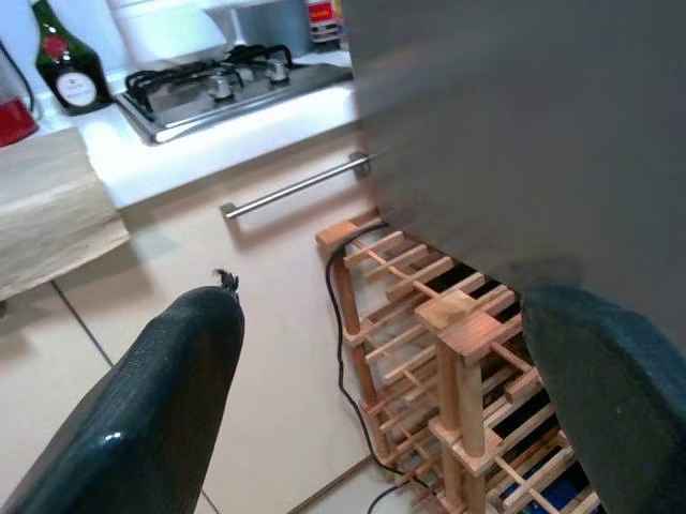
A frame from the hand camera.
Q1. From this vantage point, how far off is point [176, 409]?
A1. Approximately 65 millimeters

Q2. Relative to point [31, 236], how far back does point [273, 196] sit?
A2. Approximately 111 millimeters

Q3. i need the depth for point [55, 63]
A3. Approximately 722 millimeters

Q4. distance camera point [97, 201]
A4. Approximately 417 millimeters

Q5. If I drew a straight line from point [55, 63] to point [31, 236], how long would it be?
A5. Approximately 483 millimeters

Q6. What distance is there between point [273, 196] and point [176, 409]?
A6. Approximately 460 millimeters

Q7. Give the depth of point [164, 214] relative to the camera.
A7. Approximately 472 millimeters

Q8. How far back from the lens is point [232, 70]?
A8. Approximately 627 millimeters

